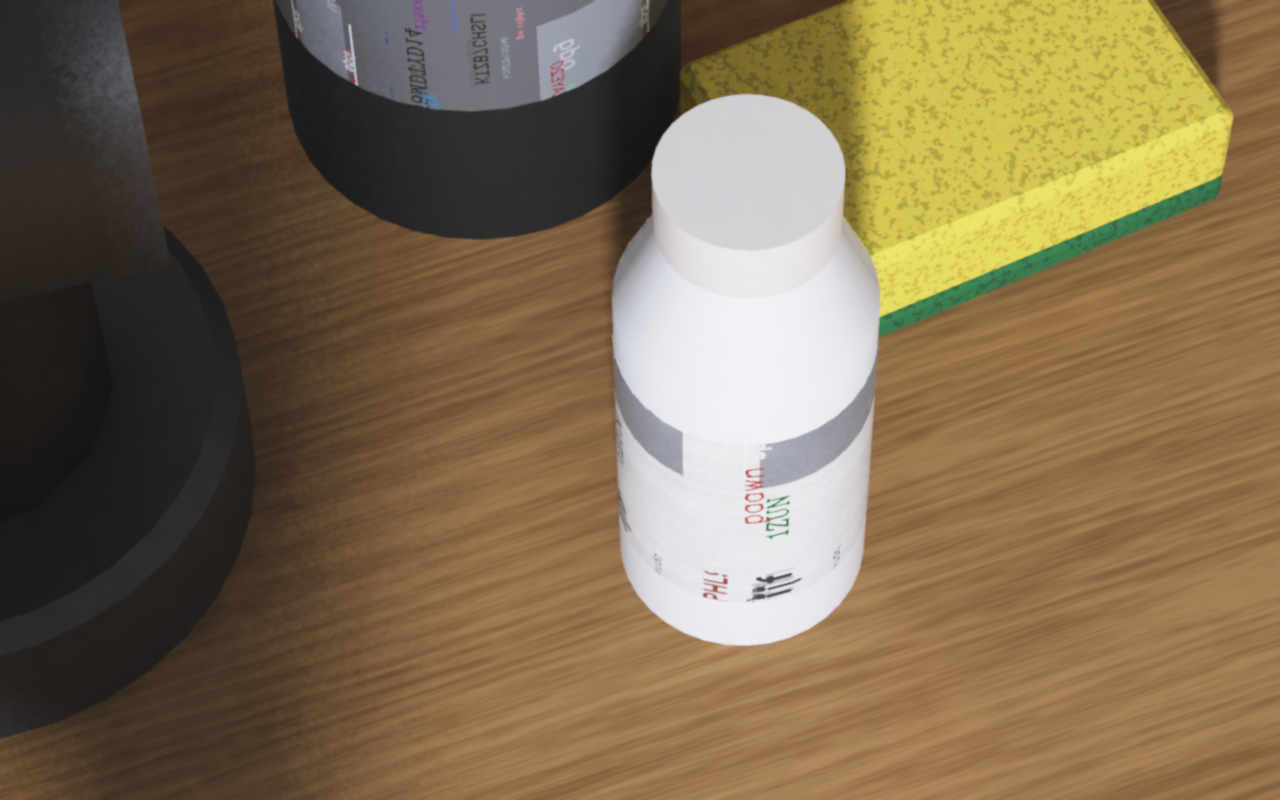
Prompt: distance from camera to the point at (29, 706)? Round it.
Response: 0.68 meters

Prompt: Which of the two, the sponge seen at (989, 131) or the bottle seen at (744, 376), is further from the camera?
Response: the sponge

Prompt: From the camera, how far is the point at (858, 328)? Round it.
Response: 0.64 meters

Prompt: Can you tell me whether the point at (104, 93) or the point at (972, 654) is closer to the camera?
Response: the point at (104, 93)

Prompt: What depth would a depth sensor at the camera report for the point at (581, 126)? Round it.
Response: 0.73 meters

